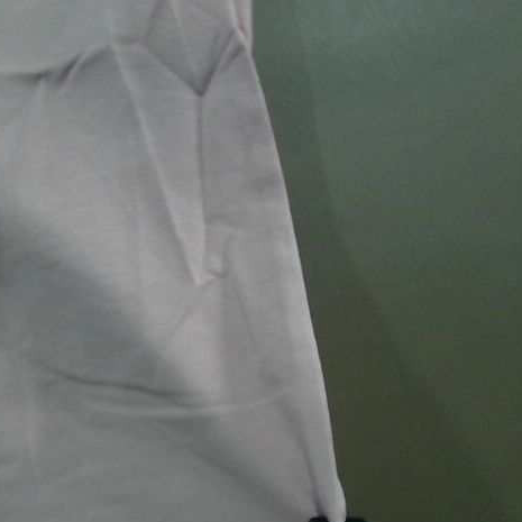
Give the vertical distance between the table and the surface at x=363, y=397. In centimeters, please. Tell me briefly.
Its height is 0.0 cm.
